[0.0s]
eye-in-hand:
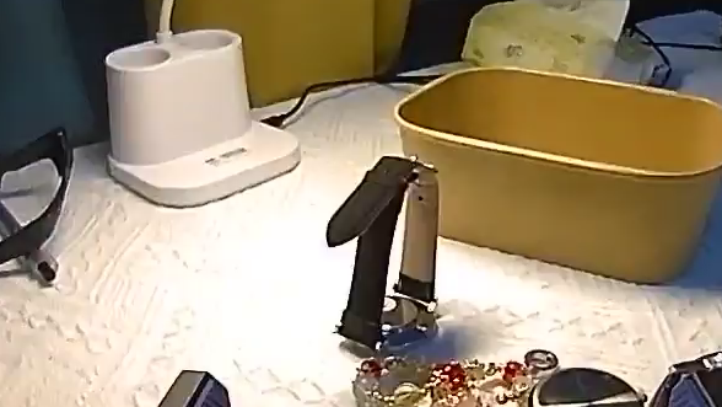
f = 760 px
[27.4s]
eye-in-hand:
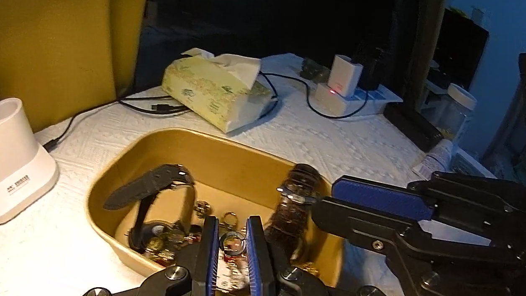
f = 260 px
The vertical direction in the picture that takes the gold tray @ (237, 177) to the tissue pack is up.
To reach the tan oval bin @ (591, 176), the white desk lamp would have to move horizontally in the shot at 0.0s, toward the right.
